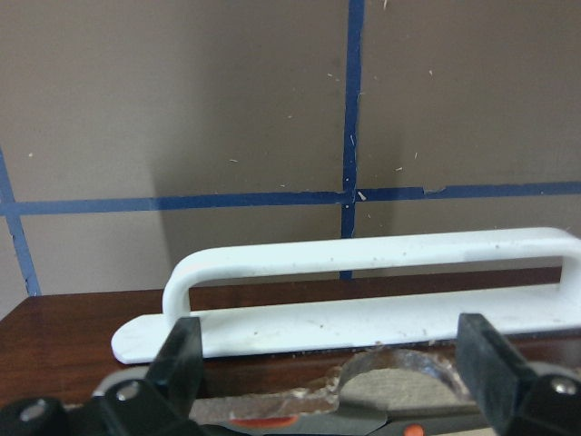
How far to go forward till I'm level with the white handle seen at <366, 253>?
2.8 centimeters more.

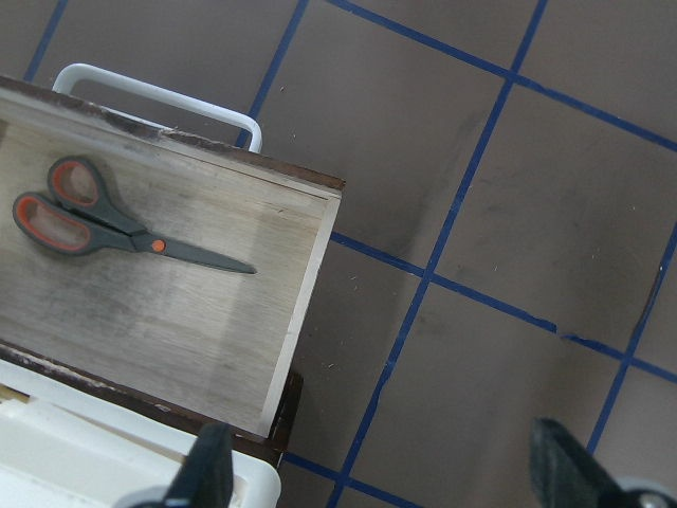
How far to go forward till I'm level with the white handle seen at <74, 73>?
24.1 centimeters more.

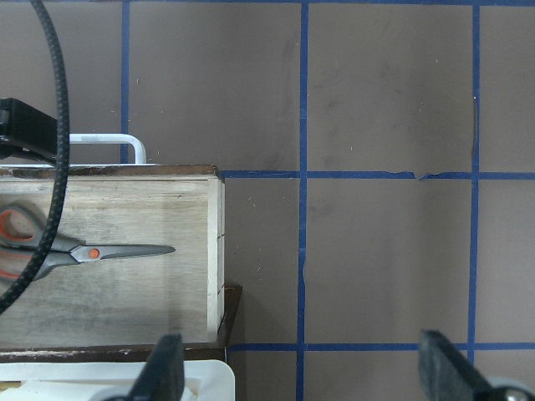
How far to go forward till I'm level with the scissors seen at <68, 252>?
22.9 centimeters more.

